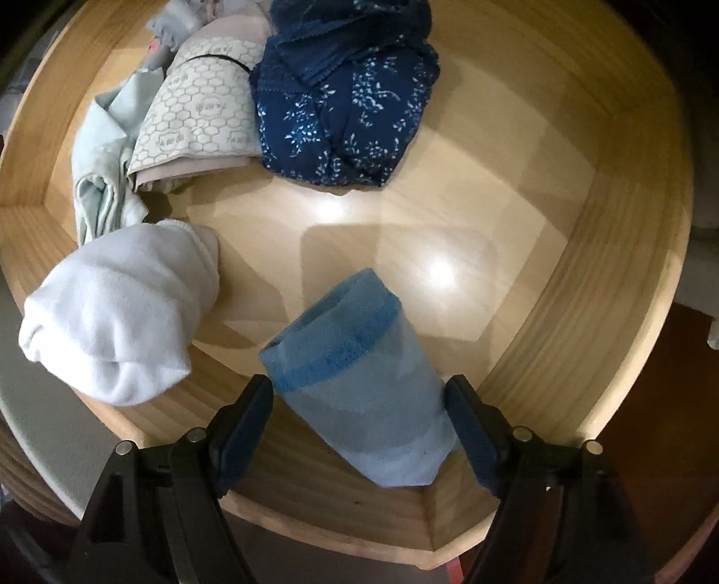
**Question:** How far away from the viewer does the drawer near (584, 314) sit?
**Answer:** 12.0 centimeters

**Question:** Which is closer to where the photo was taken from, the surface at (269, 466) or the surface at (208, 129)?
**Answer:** The surface at (208, 129)

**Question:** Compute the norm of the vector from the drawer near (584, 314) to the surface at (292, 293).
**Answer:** 18.2 centimeters

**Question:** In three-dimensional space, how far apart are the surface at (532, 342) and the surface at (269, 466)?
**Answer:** 18.3 centimeters

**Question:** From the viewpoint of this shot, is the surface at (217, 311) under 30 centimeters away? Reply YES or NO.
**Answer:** YES

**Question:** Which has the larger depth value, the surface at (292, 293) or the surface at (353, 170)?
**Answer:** The surface at (292, 293)

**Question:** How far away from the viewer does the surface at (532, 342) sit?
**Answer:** 15.8 centimeters

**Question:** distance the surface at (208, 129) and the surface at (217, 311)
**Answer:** 12.5 centimeters

